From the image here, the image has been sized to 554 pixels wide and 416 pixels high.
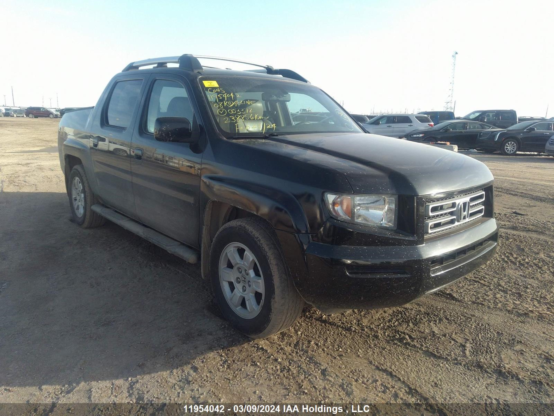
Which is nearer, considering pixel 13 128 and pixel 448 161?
pixel 448 161

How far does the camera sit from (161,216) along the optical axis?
3.75 metres

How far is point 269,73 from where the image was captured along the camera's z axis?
4793 millimetres

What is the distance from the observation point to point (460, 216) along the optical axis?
279 cm

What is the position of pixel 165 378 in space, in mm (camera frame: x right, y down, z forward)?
(-682, 1039, 2537)

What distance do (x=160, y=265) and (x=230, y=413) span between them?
7.59 feet

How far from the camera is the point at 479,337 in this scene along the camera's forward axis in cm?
291

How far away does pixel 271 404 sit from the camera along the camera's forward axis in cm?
231

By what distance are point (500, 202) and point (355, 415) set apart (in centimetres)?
578

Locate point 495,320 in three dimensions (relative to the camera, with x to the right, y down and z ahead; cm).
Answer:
(163, 84, 311)

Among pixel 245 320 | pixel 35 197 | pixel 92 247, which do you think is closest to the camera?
pixel 245 320

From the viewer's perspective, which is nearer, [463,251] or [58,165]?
[463,251]

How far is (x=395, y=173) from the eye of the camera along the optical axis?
254cm

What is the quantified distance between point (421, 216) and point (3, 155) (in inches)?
539

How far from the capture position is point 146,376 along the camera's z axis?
256 cm

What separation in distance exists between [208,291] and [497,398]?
233cm

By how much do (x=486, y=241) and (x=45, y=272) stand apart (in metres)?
3.98

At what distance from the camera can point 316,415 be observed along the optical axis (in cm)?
225

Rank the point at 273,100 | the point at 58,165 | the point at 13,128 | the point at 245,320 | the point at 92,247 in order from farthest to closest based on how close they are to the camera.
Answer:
1. the point at 13,128
2. the point at 58,165
3. the point at 92,247
4. the point at 273,100
5. the point at 245,320

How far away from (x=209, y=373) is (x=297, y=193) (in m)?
1.24

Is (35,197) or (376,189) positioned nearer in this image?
(376,189)

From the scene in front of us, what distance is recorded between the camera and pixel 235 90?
11.8ft

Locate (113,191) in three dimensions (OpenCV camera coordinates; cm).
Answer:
(-179, -18, 456)
